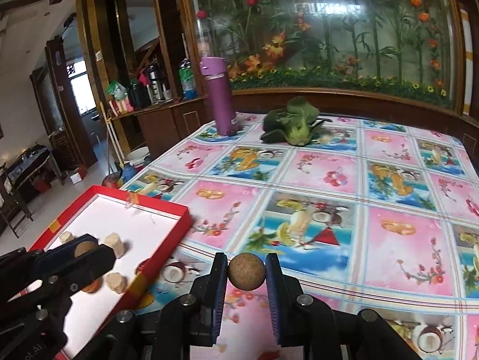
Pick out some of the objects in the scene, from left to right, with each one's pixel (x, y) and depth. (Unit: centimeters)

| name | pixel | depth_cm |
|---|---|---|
| white bucket | [136, 157] | 174.8 |
| black thermos | [139, 99] | 143.5 |
| black thermos | [156, 77] | 149.2 |
| purple bottle | [214, 69] | 44.8 |
| green leafy vegetable | [295, 125] | 41.0 |

